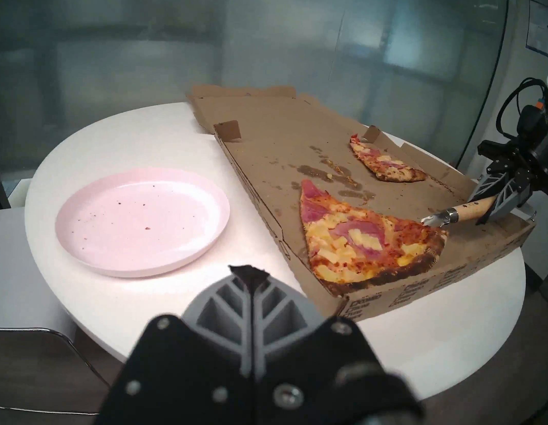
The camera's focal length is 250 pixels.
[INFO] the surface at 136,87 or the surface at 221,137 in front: the surface at 221,137
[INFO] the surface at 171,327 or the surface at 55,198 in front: the surface at 171,327
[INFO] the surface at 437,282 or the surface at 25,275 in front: the surface at 437,282
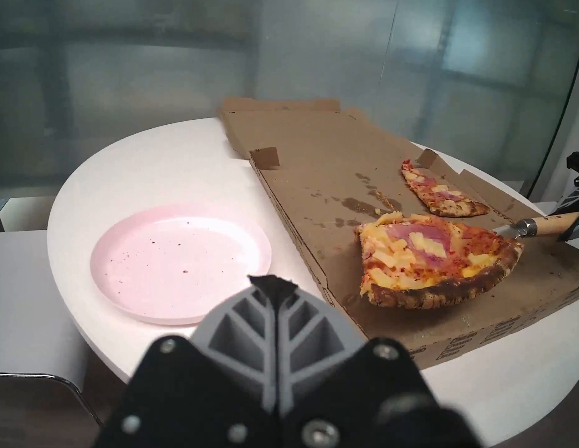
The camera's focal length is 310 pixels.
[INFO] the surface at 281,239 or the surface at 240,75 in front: the surface at 281,239
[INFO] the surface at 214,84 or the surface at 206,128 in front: the surface at 206,128
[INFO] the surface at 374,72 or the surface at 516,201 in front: the surface at 516,201
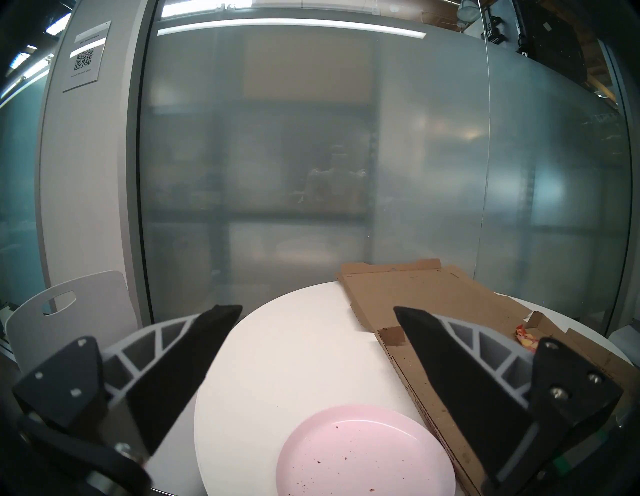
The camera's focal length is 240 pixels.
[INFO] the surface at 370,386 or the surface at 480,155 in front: the surface at 370,386
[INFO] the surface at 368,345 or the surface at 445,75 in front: the surface at 368,345
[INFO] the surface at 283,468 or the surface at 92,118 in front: the surface at 283,468
